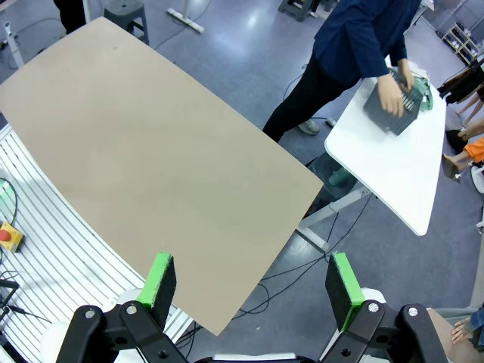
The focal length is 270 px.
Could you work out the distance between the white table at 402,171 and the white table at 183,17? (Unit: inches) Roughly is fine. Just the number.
91
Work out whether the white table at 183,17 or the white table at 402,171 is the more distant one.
white table at 183,17
